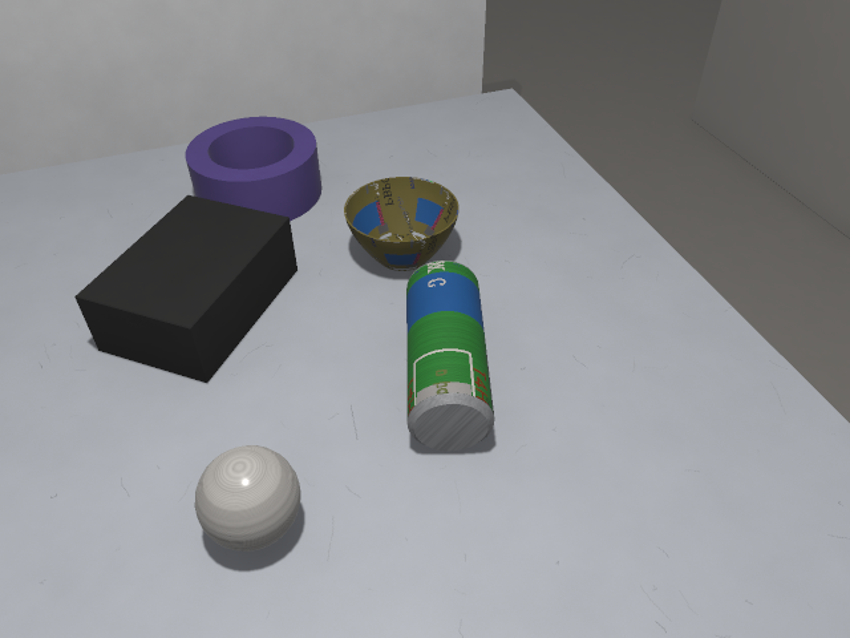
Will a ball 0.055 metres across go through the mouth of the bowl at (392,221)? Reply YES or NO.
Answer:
YES
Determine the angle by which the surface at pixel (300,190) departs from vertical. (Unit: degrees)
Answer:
0°
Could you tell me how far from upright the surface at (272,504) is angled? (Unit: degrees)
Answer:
34°
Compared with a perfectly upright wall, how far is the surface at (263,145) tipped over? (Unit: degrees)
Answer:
0°
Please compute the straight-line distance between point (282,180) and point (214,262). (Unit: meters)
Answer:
0.130 metres
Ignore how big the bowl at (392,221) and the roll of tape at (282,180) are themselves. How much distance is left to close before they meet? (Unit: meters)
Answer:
0.063 metres
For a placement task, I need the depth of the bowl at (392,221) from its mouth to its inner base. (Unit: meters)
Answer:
0.043 metres
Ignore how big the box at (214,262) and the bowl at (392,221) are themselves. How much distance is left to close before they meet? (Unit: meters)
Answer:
0.042 metres
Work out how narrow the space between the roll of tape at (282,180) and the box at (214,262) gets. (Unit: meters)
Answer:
0.034 metres
